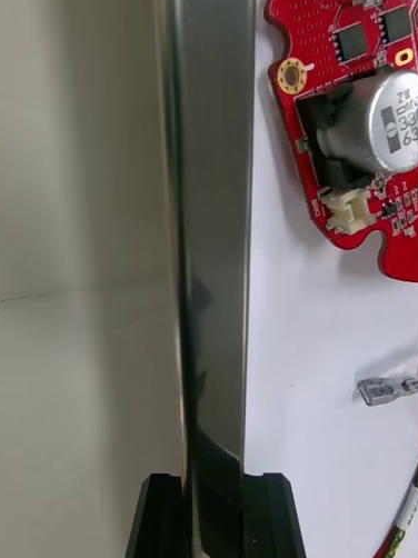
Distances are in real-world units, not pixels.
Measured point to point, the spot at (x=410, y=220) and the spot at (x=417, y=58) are 6 centimeters apart.
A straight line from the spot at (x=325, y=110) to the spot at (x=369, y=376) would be 13 centimeters long.
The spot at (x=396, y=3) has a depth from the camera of 14 centimeters.
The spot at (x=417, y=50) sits 14 centimeters from the camera.
